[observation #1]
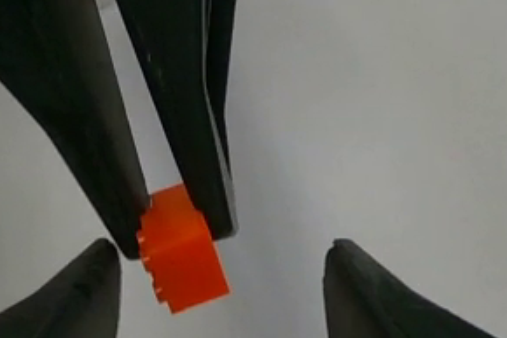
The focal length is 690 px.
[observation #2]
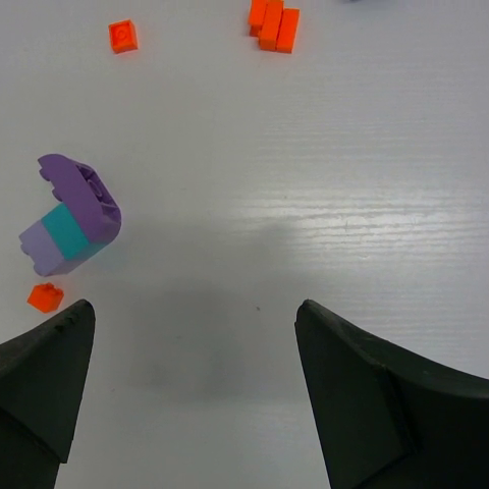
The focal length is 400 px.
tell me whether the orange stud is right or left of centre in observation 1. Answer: left
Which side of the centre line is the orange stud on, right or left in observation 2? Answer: left
